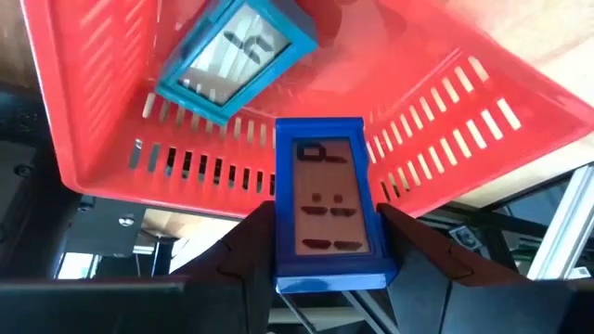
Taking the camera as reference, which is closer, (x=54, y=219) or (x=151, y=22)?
(x=151, y=22)

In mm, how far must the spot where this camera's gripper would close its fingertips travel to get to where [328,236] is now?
18

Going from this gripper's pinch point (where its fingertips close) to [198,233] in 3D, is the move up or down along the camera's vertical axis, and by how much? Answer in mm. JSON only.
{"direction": "down", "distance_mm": 48}

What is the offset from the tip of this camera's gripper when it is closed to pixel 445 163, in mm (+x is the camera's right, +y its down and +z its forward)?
(57, -22, 27)

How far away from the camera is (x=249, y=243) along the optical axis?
75 millimetres

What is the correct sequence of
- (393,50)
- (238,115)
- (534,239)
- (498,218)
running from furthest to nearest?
1. (534,239)
2. (498,218)
3. (238,115)
4. (393,50)

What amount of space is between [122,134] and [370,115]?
0.125m

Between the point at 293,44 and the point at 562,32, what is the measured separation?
12.1cm

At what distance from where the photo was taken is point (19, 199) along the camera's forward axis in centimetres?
12.5

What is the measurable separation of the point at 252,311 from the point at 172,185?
0.250 feet

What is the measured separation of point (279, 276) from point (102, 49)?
8.1 cm

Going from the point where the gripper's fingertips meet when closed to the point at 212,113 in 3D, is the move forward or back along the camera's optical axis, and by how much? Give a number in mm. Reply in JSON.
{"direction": "forward", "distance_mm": 26}

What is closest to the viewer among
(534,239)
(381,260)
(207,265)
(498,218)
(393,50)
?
(207,265)

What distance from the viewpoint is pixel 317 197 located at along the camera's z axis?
0.099 m

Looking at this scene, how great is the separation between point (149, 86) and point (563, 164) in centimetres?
29.5

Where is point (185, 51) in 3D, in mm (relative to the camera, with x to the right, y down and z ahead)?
(-44, -45, 115)

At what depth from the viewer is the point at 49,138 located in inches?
5.28

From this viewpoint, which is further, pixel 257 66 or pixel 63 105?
pixel 257 66

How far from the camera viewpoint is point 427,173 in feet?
0.478

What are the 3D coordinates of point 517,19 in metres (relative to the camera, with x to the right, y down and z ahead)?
(0.091, -0.062, 0.124)

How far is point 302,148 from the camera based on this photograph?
0.110 meters

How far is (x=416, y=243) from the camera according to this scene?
75 millimetres

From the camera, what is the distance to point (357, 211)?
0.315 feet

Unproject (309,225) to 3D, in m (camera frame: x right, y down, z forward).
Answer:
(0.003, 0.017, 0.093)

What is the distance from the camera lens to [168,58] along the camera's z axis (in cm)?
12.6

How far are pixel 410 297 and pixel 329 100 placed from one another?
0.355 ft

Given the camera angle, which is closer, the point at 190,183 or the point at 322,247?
the point at 322,247
